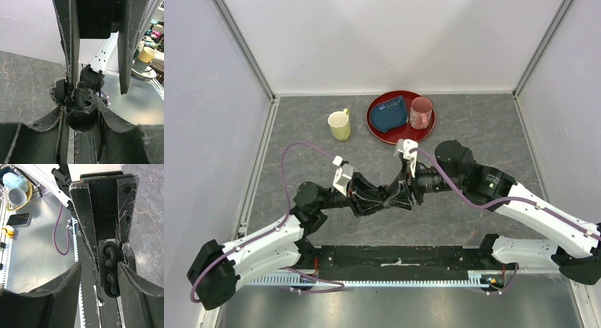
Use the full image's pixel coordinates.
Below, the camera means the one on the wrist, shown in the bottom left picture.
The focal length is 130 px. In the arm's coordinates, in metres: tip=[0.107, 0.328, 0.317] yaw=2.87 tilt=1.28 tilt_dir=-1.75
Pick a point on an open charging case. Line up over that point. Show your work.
Open charging case: pixel (109, 276)
Spot straight below the gripper: (102, 267)
Gap right in the image ≈ 0.007 m
Gap up in the image ≈ -0.011 m
Image right, in the arm's axes = (cos(yaw), sin(yaw)) = (cos(2.87), sin(2.87)) = (-0.963, 0.268)
Image up, in the arm's axes = (-sin(yaw), cos(yaw)) = (-0.268, -0.963)
Move = gap right × image right + gap up × image up = 0.007 × (-0.963, 0.268) + (-0.011) × (-0.268, -0.963) = (-0.004, 0.012) m
New position = tip + move = (0.107, 0.328) + (-0.004, 0.012) = (0.103, 0.340) m
Distance to move = √((-0.004)² + 0.012²) = 0.013 m
Lined up before moving (within 0.02 m)? 0.013 < 0.02, so yes
